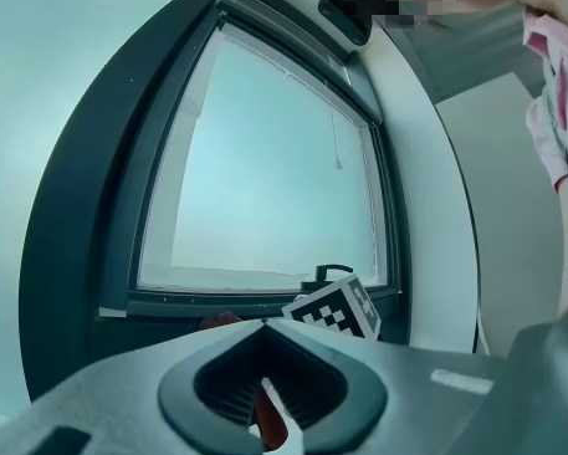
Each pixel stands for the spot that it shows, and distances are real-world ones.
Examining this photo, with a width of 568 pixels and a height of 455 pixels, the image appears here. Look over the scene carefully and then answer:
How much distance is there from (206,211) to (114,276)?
0.651 feet

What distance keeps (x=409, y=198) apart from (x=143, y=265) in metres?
0.93

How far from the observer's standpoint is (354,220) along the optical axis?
26.00 inches

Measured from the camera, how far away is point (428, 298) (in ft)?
2.06

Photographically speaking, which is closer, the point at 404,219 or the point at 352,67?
the point at 404,219

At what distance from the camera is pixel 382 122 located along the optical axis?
32.65 inches

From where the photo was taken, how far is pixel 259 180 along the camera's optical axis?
42.1 centimetres

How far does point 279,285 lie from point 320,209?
25.1 cm

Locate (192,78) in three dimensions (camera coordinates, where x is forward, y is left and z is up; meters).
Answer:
(0.345, 0.206, 0.358)

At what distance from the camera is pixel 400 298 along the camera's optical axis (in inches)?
25.82

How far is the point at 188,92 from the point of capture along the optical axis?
1.105 ft

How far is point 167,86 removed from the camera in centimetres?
23.0

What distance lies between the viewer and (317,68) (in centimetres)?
55.6

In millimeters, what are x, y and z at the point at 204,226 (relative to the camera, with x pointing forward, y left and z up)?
(325, 145, 1)

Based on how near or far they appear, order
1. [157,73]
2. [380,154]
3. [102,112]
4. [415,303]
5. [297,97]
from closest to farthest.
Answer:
[102,112] → [157,73] → [297,97] → [415,303] → [380,154]

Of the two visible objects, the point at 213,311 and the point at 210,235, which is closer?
the point at 213,311

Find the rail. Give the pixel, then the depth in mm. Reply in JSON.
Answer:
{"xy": [218, 303], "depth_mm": 253}

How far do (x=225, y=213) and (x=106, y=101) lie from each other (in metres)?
0.27
